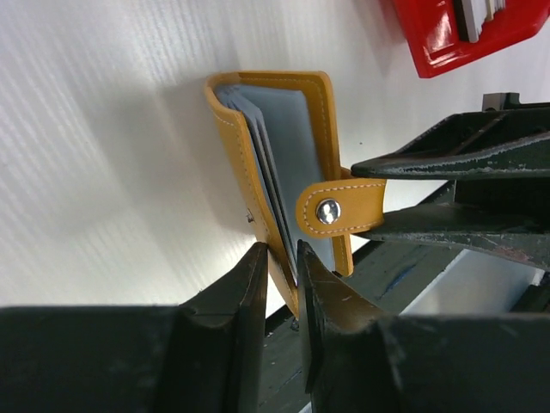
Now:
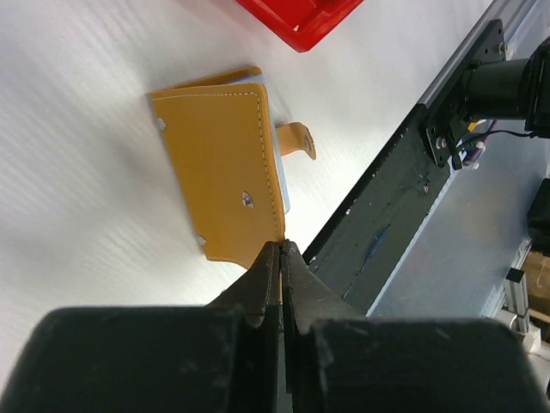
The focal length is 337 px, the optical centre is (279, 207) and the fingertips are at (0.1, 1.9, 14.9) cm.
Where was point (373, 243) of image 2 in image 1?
[397, 276]
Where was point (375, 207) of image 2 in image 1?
[408, 245]
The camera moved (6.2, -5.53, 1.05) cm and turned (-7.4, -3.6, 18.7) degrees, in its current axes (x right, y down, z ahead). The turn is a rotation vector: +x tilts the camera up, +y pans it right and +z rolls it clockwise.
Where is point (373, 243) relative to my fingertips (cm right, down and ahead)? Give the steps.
In image 1: (397, 276)
Lens distortion: small
Corrected for the turn = (397, 276) rotated by (7.4, 3.6, -18.7) degrees = (429, 188)
Parallax in x = 429 − 373 = 56 px
Pixels from centre = 429 − 279 = 150 px
Depth = (focal length × move right − pixels from centre × move ahead) / parallax = (337 × 6.2 − 150 × 1.05) / 56 = (2089.4 − 157.5) / 56 = 1931.9 / 56 = 34.5 cm
Right of the camera = (x − centre x) × depth / focal length = (373 − 279) × 34.5 / 337 = 9.6 cm
Down from the camera = (y − centre y) × depth / focal length = (243 − 207) × 34.5 / 337 = 3.7 cm
From the fingertips = (right, down, depth) − fingertips = (9.6, 3.7, 34.5) − (0.1, 1.9, 14.9) = (9.5, 1.8, 19.6) cm
Between the fingers? no
